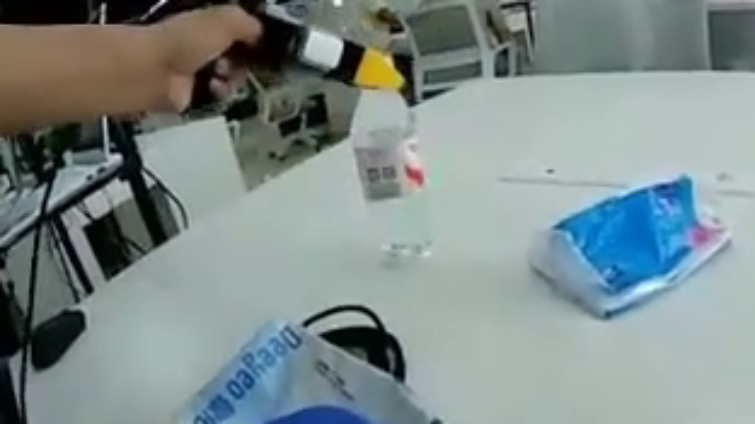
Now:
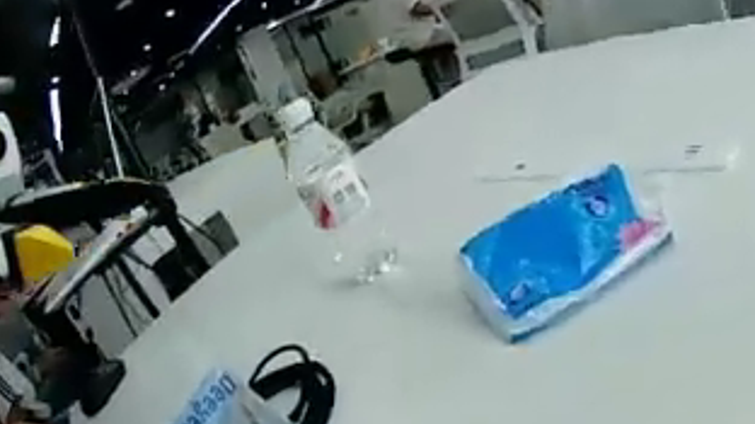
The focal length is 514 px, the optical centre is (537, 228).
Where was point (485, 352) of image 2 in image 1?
[575, 326]
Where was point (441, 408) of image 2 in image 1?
[546, 368]
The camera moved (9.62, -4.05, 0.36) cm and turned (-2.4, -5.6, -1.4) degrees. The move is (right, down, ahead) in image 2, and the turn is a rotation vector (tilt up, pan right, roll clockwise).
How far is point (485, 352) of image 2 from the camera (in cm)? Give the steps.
Same point in image 1: (575, 326)
Lens distortion: small
With the camera's turn undone = (575, 326) rotated by (2.4, 5.6, 1.4) degrees = (623, 306)
Parallax in x = 623 - 485 = 138 px
Pixels from centre = 623 - 537 = 86 px
Depth = (focal length · move right - pixels from centre · move ahead) / parallax = (514 · 9.62 - 86 · 0.36) / 138 = (4944.68 - 30.96) / 138 = 4913.72 / 138 = 35.6 cm
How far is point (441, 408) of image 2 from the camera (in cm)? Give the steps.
Same point in image 1: (546, 368)
Lens distortion: too large to triangulate
Estimated depth ≈ 31.2 cm
